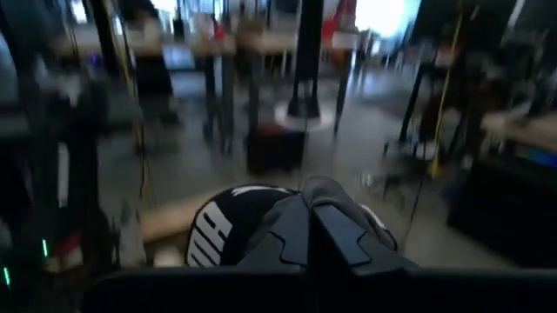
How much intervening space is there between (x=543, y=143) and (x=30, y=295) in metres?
1.769

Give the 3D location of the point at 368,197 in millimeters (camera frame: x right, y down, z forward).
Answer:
(692, 314, 2221)

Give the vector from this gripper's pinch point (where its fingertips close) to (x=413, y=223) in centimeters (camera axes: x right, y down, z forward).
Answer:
(92.5, 43.9, 186.7)

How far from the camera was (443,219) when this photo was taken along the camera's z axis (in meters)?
2.009

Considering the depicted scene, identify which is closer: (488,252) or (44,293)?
(44,293)

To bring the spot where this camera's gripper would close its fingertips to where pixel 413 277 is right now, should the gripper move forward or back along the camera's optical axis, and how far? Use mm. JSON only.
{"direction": "back", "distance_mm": 73}

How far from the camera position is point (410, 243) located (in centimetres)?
182.6

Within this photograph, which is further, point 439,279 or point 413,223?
point 413,223

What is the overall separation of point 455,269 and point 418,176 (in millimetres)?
2638

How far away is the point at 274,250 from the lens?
2.51 inches

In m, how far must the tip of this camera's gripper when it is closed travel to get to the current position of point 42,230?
0.507

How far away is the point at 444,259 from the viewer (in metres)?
1.721

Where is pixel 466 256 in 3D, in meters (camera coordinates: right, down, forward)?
(1.146, 0.612, 1.731)

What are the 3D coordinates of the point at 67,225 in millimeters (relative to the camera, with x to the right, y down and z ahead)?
(-344, 110, 453)

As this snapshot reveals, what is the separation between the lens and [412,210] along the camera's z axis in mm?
2082

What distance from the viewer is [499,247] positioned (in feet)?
5.390

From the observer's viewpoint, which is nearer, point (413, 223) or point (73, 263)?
point (73, 263)

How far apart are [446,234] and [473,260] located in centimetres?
22.1

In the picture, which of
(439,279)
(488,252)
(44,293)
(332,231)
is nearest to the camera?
(439,279)

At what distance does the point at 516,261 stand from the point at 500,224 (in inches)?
8.37

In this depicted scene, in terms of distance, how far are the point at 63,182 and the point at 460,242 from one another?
6.963ft

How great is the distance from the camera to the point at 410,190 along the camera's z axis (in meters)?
2.261

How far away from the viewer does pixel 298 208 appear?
0.091 m

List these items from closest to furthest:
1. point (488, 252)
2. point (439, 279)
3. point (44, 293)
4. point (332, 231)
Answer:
point (439, 279) < point (332, 231) < point (44, 293) < point (488, 252)

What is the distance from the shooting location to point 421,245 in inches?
71.37

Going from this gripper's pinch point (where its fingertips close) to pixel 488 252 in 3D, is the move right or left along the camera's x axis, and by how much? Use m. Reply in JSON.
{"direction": "right", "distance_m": 1.291}

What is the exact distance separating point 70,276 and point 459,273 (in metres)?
0.562
